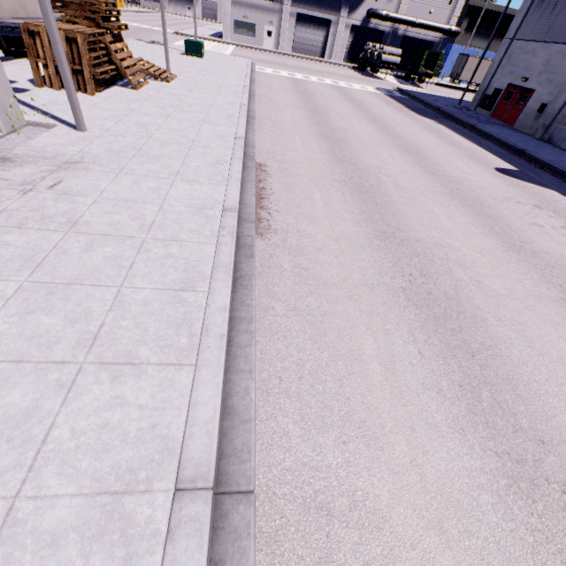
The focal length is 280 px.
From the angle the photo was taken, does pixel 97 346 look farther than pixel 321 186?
No

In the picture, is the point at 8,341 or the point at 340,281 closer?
the point at 8,341

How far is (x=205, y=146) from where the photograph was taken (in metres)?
8.80

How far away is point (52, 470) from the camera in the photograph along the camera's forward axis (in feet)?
8.19

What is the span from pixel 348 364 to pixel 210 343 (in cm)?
196

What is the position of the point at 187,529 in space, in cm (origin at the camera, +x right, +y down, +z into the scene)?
(-79, 203, 233)

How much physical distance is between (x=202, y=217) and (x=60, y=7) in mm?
12904

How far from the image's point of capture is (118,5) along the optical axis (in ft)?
198

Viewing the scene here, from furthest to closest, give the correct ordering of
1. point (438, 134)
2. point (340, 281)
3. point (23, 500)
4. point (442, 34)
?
point (442, 34) > point (438, 134) > point (340, 281) > point (23, 500)

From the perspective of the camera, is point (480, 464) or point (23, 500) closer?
point (23, 500)

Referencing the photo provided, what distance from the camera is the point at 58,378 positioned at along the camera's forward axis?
3.07 metres

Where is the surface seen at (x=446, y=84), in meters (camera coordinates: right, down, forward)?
(24.92, -30.32, 43.22)

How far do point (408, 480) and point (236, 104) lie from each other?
1516 cm

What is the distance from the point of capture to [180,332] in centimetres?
373

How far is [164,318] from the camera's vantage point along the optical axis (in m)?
3.85

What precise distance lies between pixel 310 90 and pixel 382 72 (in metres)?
30.0

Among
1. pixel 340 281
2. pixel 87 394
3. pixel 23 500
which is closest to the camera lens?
pixel 23 500

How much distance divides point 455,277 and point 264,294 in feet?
13.9

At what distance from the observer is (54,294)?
12.7 ft

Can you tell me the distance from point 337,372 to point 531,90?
92.8 feet

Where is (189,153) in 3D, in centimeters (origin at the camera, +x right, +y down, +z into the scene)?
(-270, -375, 820)

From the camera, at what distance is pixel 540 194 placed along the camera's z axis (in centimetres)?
1132

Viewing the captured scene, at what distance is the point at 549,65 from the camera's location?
63.2ft
